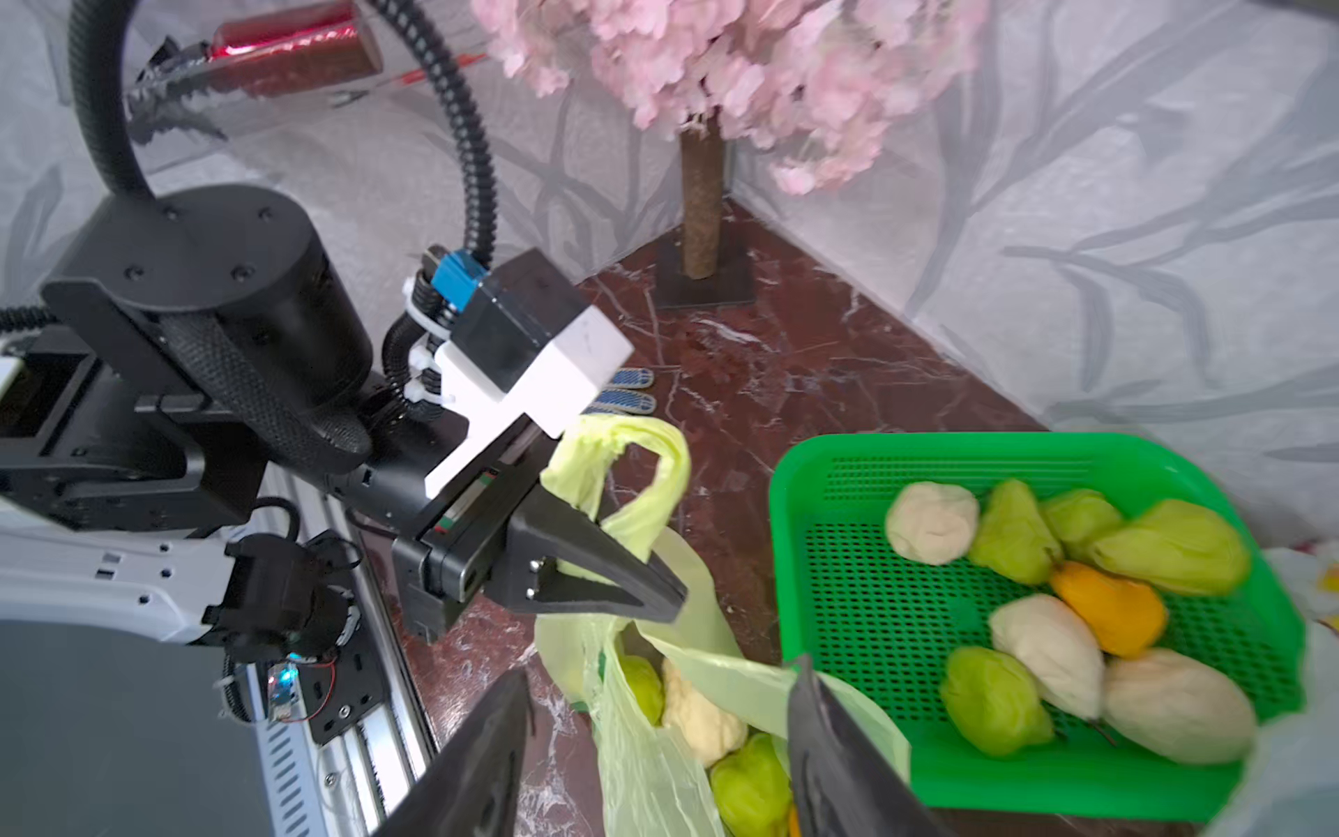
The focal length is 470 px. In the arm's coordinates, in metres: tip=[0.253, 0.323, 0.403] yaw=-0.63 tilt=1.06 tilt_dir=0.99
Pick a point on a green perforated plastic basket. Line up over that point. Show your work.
Green perforated plastic basket: at (881, 614)
Where the gripper would land: (689, 744)
Error right in the picture ≈ 0.190 m
Error up in the picture ≈ 0.101 m
Picture right, in the arm's axes = (cos(yaw), sin(yaw)) = (cos(-0.63), sin(-0.63)) = (0.808, -0.589)
Picture up, in the arm's axes = (-sin(yaw), cos(yaw)) = (0.589, 0.808)
Move = error right × picture right + error up × picture up = 0.190 × (0.808, -0.589) + 0.101 × (0.589, 0.808) = (0.213, -0.030) m
New position = tip + move = (0.253, 0.323) + (0.213, -0.030) = (0.466, 0.293) m
Distance to move = √(0.213² + (-0.030)²) = 0.215 m
Lined up to begin with (within 0.02 m)? 0.215 ≥ 0.02, so no
